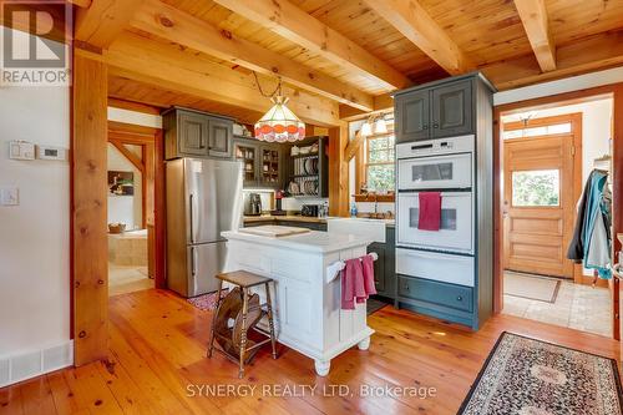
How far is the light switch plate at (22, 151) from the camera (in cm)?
208.6
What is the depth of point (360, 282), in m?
2.20
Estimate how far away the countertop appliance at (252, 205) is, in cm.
516.8
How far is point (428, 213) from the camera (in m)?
3.04
